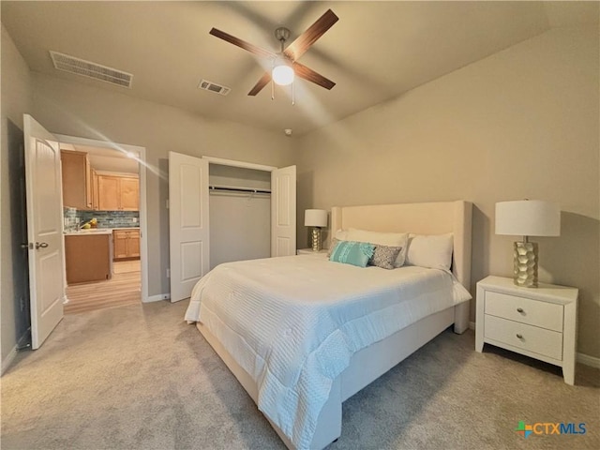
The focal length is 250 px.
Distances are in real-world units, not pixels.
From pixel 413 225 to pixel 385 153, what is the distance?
1.14 metres

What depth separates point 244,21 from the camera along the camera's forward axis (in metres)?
2.05

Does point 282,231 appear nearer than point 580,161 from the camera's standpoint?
No

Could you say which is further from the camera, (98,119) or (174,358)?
(98,119)

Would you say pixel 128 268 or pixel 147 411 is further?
pixel 128 268

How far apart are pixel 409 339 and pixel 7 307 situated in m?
3.34

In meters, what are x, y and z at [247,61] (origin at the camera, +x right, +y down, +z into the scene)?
(-0.55, -1.71, 2.58)

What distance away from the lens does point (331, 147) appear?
4312 millimetres

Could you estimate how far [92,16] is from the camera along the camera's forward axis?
6.68 feet

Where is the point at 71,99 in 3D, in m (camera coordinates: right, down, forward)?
(-2.80, -1.54, 3.03)

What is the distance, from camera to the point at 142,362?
2.05 m

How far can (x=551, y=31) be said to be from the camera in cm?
216

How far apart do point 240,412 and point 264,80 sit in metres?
2.69

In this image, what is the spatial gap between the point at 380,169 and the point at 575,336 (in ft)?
8.35

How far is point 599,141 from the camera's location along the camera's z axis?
197 cm

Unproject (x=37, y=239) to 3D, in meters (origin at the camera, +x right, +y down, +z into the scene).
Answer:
(-2.43, 0.13, 2.28)

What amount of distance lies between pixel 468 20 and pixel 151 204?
4.11m

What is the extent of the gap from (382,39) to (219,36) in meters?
1.46

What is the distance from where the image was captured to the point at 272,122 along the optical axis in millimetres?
4289

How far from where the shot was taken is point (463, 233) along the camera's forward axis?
2541mm

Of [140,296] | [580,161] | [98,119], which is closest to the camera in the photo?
[580,161]

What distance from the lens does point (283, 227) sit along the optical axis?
4.57 meters

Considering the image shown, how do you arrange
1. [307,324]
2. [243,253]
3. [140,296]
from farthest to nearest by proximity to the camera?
[243,253] > [140,296] > [307,324]
